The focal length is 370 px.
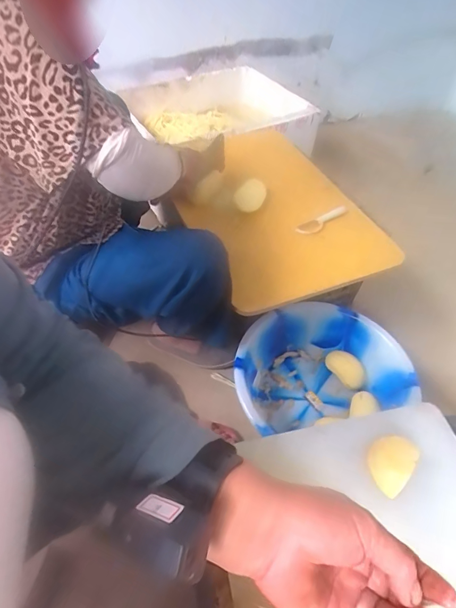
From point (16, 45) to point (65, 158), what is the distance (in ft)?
0.388

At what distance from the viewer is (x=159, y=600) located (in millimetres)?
597

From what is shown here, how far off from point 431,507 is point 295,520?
38.7 cm

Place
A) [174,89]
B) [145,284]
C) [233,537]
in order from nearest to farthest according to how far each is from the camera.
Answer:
[233,537] < [145,284] < [174,89]

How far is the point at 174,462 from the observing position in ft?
0.782

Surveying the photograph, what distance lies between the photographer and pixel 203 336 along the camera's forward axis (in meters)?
0.834

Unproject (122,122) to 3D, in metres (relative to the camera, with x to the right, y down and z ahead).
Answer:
(-0.129, -0.222, 0.456)

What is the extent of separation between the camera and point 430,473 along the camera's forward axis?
0.513 meters

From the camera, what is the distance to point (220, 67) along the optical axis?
4.339 feet

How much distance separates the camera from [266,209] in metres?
0.907

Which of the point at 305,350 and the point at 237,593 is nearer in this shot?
the point at 237,593

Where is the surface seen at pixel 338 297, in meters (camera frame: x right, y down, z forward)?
(0.290, -0.017, 0.981)

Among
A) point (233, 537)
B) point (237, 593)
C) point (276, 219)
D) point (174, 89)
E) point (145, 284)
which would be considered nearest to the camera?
point (233, 537)

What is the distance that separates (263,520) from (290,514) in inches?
0.65

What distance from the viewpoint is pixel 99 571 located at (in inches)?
23.73

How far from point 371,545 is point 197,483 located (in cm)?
11.1

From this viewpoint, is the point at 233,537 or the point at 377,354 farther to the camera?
the point at 377,354

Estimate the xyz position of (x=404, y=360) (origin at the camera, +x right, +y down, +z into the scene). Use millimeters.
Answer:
(371, 119, 787)

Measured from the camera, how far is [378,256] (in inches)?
30.36

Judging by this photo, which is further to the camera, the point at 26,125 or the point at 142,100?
the point at 142,100

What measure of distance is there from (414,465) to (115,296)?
50.2cm

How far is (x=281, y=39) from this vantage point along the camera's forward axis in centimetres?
131.8

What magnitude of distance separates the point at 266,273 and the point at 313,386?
0.954ft
